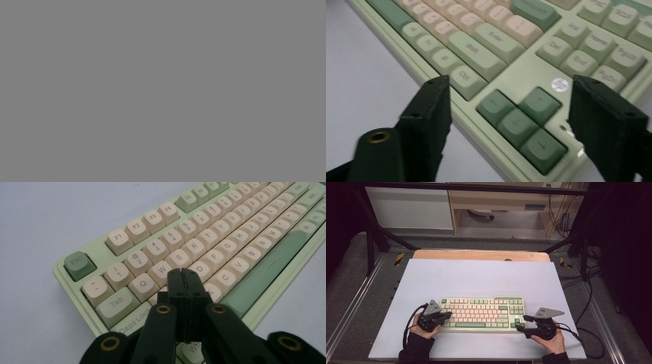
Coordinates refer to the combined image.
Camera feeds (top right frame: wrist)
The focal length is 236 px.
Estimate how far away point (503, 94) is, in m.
0.152
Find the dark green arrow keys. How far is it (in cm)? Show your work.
Pixel: (520, 120)
Edge pixels: (510, 141), (552, 98)
Span in pixels = √((552 - 510)² + (141 - 98)²) = 60 px
True span ≈ 3.5 cm
Distance from the camera = focal length × true span / span in pixels = 236 × 3.5 / 60 = 13.8 cm
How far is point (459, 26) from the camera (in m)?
0.191
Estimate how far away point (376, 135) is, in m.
0.068
